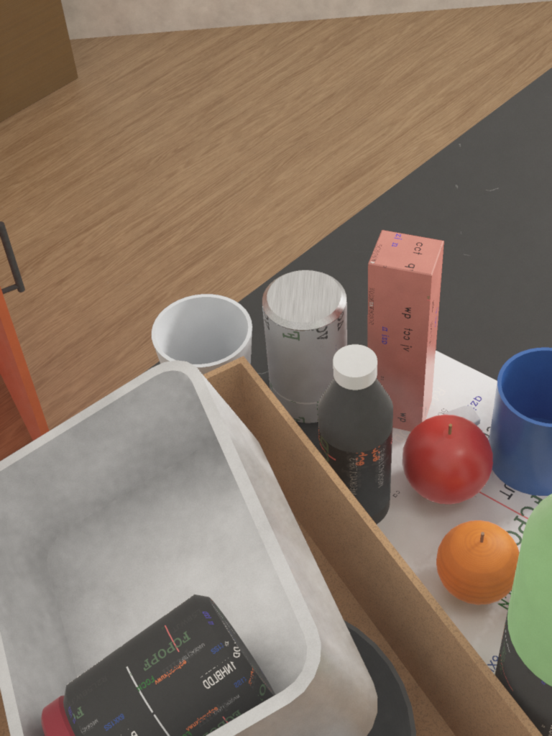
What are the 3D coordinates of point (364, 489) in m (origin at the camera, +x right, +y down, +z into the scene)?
(0.066, 0.090, 0.817)

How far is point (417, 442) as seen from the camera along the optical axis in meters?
0.84

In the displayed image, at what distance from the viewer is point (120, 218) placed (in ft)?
8.12

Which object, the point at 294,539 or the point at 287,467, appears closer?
the point at 294,539

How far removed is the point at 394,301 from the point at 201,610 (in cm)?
29.8

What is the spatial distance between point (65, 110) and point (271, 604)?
2.29m

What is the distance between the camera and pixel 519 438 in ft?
2.71

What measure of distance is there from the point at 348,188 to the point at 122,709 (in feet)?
6.60

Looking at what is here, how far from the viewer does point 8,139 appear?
2.70 metres

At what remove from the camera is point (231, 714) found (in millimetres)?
599

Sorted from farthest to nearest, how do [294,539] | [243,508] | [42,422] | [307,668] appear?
1. [42,422]
2. [243,508]
3. [294,539]
4. [307,668]

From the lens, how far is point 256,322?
1.01m

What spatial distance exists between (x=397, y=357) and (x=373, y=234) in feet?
0.85

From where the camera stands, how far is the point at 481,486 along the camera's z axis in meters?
0.84

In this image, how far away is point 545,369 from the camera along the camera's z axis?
0.87 meters

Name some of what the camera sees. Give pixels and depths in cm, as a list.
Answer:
- box (405,320): 82.2 cm

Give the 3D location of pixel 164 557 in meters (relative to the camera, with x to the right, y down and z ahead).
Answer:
(-0.075, 0.127, 0.741)
